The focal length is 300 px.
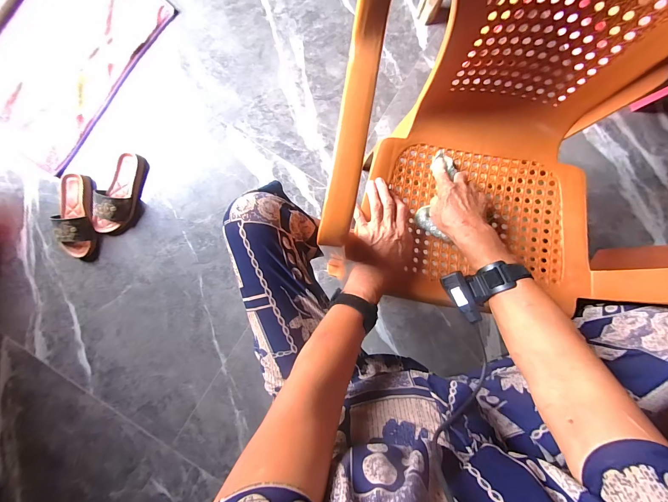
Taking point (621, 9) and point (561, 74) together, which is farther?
point (561, 74)

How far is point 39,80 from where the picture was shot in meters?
0.832

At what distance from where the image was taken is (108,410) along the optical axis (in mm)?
787

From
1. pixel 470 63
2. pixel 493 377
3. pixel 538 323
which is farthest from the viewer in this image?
pixel 493 377

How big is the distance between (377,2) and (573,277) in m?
0.476

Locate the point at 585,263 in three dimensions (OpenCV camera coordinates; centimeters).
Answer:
(39.8, 2.1, 46.9)

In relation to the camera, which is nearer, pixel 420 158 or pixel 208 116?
pixel 420 158

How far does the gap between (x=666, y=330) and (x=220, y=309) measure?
830 millimetres

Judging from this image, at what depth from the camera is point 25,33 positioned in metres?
0.855

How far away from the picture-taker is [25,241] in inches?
31.16

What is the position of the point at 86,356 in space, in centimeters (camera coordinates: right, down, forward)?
(-65.6, 27.9, 78.6)

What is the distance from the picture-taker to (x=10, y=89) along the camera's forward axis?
2.700 feet

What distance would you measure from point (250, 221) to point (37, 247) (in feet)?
2.566

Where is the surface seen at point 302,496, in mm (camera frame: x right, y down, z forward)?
(-22, 169, 204)

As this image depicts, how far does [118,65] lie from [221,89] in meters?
0.304

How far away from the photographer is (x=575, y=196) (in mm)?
483

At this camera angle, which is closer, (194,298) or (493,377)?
(493,377)

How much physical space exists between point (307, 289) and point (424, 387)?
0.664 feet

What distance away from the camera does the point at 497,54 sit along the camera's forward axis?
39.8 cm

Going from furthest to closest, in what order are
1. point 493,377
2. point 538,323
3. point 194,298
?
point 194,298 → point 493,377 → point 538,323

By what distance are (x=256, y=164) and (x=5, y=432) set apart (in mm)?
974

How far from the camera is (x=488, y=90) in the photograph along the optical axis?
0.451 meters

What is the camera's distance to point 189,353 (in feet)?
2.596
